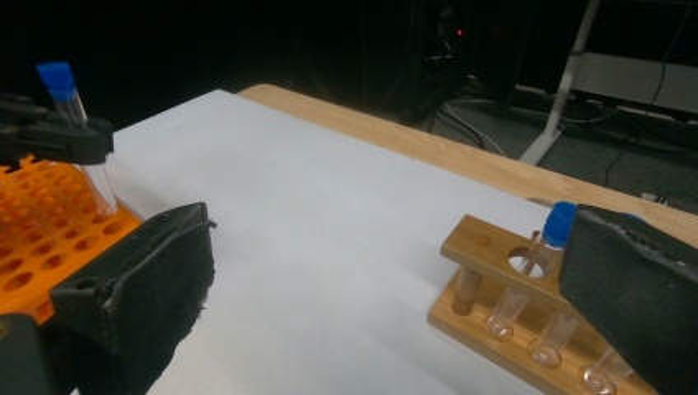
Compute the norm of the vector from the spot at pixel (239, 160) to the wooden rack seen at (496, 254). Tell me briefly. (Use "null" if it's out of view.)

Looks like 34.4 cm.

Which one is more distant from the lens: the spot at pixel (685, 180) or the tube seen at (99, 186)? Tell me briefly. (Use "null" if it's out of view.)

My answer is the spot at pixel (685, 180).

